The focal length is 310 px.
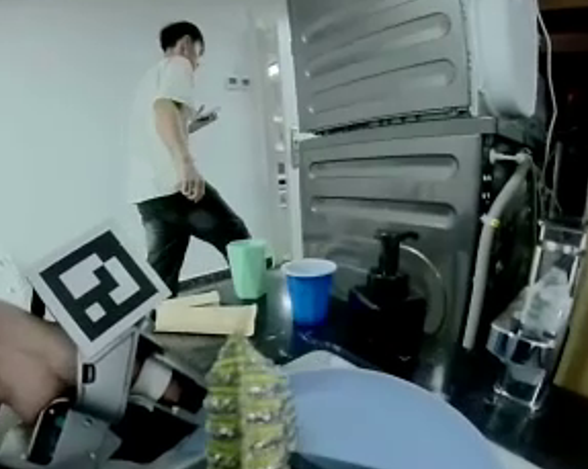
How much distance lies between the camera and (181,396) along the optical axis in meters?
0.174

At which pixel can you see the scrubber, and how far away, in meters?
(248, 463), 0.063 meters

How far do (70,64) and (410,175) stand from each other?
218.8 centimetres

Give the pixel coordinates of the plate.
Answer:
[408, 431]

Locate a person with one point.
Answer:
(177, 136)

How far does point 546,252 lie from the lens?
0.707ft

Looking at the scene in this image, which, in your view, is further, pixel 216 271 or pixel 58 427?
pixel 216 271

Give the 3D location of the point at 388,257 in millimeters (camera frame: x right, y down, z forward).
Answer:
(101, 22, 329)

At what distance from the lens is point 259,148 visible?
8.098ft

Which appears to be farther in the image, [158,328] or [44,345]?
[158,328]

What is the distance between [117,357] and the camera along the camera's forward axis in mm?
144

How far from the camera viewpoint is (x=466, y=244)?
0.564 m

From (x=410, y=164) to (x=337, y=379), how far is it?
524mm

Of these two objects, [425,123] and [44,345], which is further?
[425,123]

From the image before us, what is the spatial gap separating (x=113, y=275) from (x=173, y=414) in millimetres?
98

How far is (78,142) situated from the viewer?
1.733m

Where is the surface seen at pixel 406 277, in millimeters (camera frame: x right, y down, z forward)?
(123, 44, 329)

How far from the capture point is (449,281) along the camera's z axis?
1.962ft

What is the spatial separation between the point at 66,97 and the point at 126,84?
0.395 meters

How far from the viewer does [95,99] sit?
1771mm
